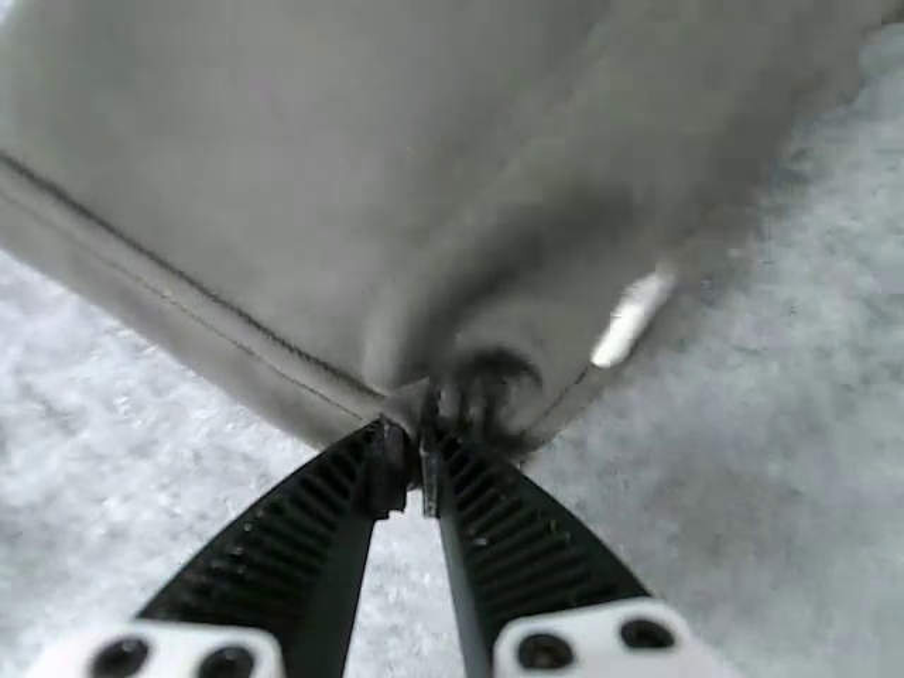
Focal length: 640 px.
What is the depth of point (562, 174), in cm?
14.7
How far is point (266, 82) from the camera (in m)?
0.14
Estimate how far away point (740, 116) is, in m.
0.14
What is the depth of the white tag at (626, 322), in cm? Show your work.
Physical span ≈ 2.9 cm
Edges: (596, 366), (668, 263)
Span in the image = √((668 − 596)² + (366 − 263)²) = 126 px
Distance from the camera = focal length × physical span ÷ span in the image = 640 × 2.9 ÷ 126 = 14.7 cm
